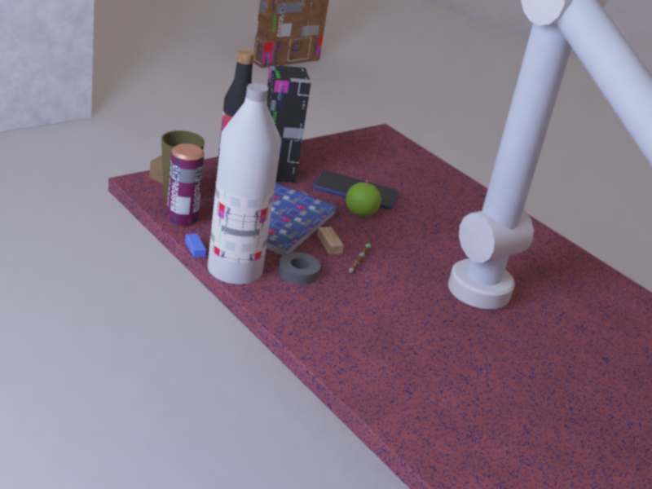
Input: hey which is further back, the block located at (196,245) or the phone located at (344,183)
A) the phone B) the block
Output: A
Input: The surface at (296,190) — depth?
A) 9.1 feet B) 5.6 feet C) 3.5 feet
Output: B
Input: Tell me the distance between the camera and the bottle located at (244,191).
A) 2.2 feet B) 4.4 feet
Output: B
Input: From this vantage point, how far off is the pen located at (359,258)?
A) 2.4 feet B) 1.1 feet C) 10.5 feet D) 5.0 feet
Output: D
Input: Find the depth of the surface at (143,399).
A) 3.4 feet B) 7.0 feet
Output: B
Input: distance camera the surface at (376,77)
A) 13.5 feet B) 23.5 feet C) 40.8 feet
Output: A
Input: Depth-wise, which is further back, the surface at (106,11) or the surface at (304,457)?
A) the surface at (304,457) B) the surface at (106,11)
Output: B
